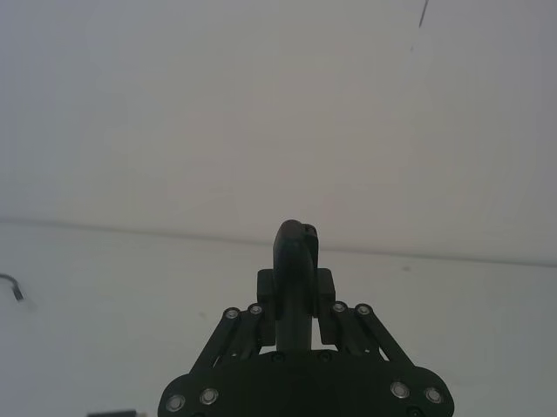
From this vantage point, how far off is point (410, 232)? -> Somewhere near 58 cm.
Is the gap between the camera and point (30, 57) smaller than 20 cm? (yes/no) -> no
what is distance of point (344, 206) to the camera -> The depth is 58 cm.
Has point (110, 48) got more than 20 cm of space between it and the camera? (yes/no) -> yes
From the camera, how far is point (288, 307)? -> It's 15 cm away.
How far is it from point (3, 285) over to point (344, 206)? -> Straight line: 50 cm.
